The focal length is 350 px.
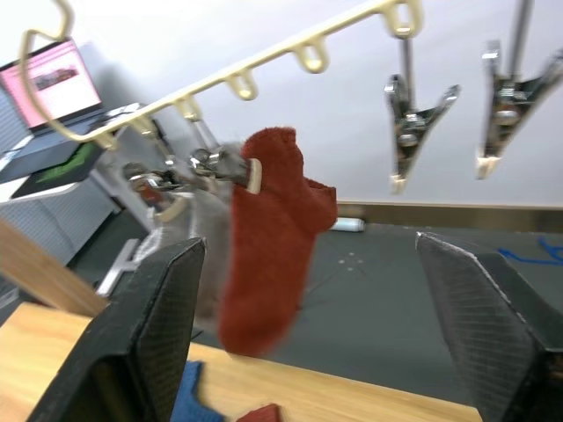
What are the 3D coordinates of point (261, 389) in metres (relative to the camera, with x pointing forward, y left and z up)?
(0.314, 0.018, -0.169)

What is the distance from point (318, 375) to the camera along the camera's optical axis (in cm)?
30.7

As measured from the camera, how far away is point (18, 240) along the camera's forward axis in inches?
16.88

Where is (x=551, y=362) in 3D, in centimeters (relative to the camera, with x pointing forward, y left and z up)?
(5.7, -4.5, -2.6)

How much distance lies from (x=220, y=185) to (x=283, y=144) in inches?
2.01

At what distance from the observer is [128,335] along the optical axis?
59 mm

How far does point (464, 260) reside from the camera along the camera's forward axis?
79 millimetres

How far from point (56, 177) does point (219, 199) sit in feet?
3.102

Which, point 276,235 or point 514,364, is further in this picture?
point 276,235

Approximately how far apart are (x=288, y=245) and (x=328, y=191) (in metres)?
0.054

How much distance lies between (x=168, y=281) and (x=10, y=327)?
1.949ft

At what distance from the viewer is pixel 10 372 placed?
440 mm

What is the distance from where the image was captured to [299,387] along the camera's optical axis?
0.305 metres

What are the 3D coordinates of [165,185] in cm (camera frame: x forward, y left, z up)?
(22.0, 7.4, 1.4)

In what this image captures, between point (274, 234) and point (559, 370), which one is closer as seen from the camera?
point (559, 370)

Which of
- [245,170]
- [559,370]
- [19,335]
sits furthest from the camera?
[19,335]

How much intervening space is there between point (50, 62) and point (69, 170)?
451mm

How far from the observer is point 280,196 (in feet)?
0.811

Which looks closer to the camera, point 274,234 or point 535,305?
point 535,305

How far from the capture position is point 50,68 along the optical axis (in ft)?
3.749

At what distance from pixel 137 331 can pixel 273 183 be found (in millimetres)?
186

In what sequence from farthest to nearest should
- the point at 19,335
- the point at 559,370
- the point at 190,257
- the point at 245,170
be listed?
the point at 19,335 > the point at 245,170 > the point at 190,257 > the point at 559,370

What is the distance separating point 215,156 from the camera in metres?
0.207
